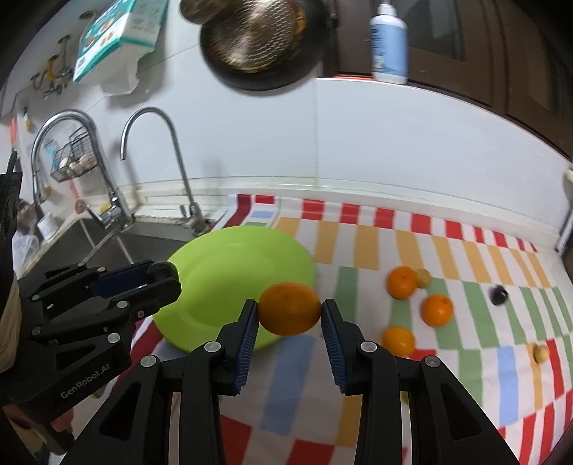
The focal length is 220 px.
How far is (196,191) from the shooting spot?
1.514 feet

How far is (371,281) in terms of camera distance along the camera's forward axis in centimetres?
27.6

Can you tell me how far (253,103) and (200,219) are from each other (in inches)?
9.40

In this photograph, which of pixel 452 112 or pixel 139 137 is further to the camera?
pixel 139 137

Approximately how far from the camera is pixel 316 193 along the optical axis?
0.398m

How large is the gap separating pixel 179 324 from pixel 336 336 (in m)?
0.212

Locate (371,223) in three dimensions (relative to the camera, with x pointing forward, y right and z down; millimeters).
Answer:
(376, 147, -40)

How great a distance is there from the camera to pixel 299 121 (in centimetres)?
33.2

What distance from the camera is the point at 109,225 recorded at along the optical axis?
41.7 cm

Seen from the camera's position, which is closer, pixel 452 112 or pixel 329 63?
pixel 452 112

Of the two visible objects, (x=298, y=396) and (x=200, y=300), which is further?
(x=200, y=300)

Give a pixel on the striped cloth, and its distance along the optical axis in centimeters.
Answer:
(358, 250), 32.4 centimeters

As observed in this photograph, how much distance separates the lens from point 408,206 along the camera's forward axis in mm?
361

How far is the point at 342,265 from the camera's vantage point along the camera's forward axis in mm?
303

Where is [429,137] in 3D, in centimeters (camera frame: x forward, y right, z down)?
(28.5, 23.7, -18.3)

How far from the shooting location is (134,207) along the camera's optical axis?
52.7 cm

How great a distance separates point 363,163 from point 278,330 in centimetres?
33.6

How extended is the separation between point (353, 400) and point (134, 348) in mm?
255
